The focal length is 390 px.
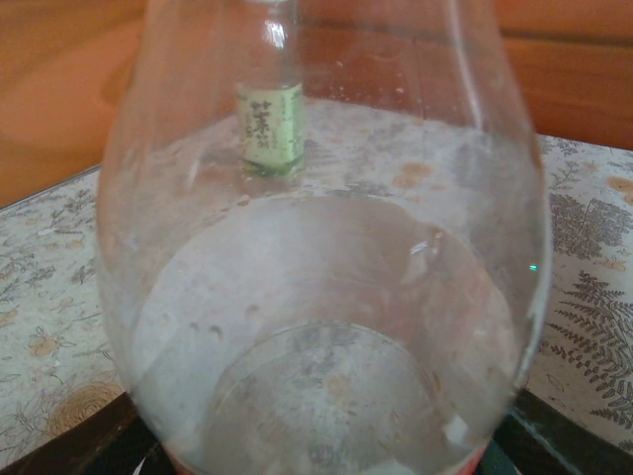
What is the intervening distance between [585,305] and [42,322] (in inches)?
15.58

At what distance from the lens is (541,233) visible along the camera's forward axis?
0.36 metres

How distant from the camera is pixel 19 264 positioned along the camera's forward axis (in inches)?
12.55

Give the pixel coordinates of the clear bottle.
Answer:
(327,297)

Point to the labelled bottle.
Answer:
(268, 125)

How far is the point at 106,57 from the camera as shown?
1.585ft

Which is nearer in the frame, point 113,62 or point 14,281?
point 14,281

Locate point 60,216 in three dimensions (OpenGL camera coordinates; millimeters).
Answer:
(-254, 20, -380)

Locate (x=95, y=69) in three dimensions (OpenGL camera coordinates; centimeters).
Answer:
(-27.6, 20.8, -47.6)

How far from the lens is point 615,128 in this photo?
0.56 metres

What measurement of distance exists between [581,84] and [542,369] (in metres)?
0.49

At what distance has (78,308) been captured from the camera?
27.9cm

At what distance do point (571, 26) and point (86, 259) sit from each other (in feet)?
2.16

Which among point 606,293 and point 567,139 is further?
point 567,139

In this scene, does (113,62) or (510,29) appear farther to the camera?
(510,29)

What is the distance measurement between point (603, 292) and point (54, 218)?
49.2 cm

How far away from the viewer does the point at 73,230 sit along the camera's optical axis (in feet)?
1.18

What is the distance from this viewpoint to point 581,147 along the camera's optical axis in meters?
0.53

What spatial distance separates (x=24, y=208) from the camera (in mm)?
391
